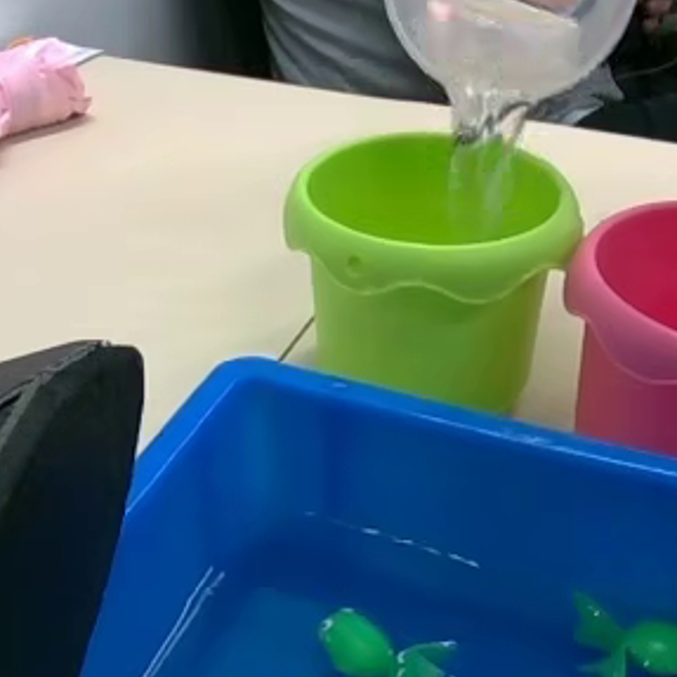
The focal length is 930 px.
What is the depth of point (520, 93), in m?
0.35
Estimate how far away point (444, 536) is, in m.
0.30
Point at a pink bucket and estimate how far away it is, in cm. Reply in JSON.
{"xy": [671, 258], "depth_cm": 38.9}
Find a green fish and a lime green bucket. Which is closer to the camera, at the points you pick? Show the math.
Green fish: pixel (357, 642), depth ≈ 27.6 cm
Lime green bucket: pixel (423, 293), depth ≈ 35.8 cm
Comparison: 27.6 < 35.8
Closer to the camera: green fish
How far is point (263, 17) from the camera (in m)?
1.04
